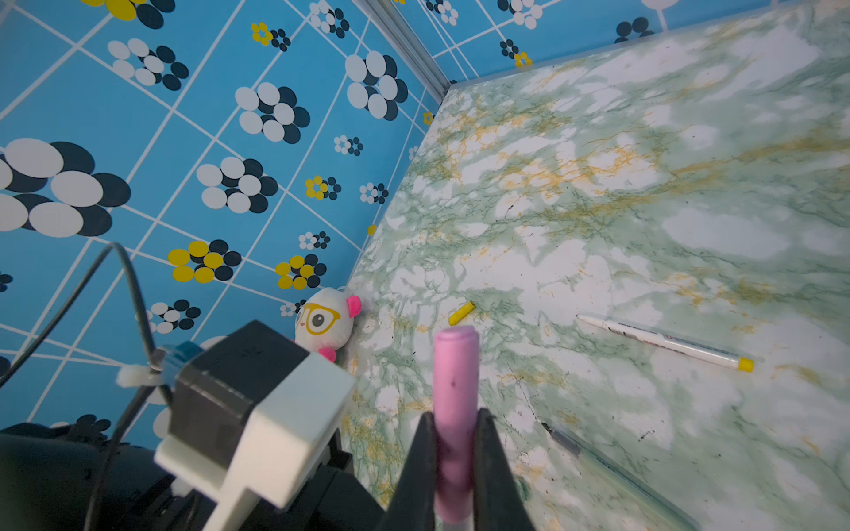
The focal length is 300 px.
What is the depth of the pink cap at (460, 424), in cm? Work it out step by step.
Real size ≈ 1.1 cm
Edges: (435, 424), (475, 425)
Size in pixels = √((475 - 435)² + (425 - 424)²) = 40 px
Distance from the camera = focal length · real size / size in pixels = 300 · 1.1 / 40 = 8.2 cm
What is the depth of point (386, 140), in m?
0.680
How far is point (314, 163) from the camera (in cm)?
59.6
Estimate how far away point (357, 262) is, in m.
0.705
